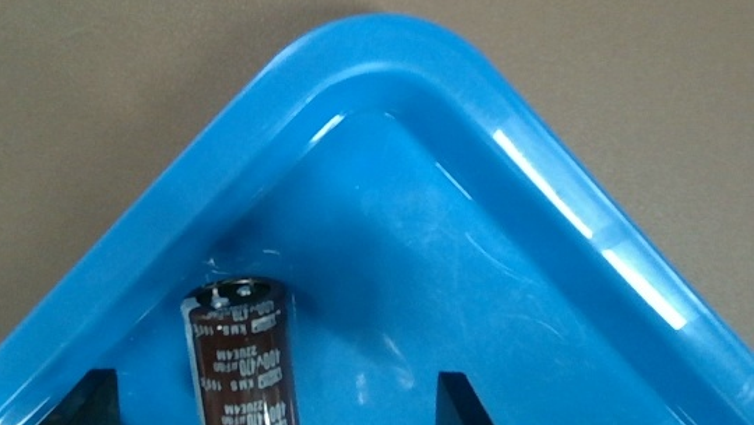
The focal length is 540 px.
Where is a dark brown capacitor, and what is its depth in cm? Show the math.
Location: (239, 373)
Edges: (195, 375), (291, 366)
Size in pixels = √((291 − 195)² + (375 − 366)²) = 96 px
Physical size ≈ 2.7 cm
Depth = focal length × physical size ÷ size in pixels = 540 × 2.7 ÷ 96 = 15.2 cm
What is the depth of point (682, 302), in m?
0.137
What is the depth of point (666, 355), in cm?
15.0
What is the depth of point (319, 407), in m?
0.179
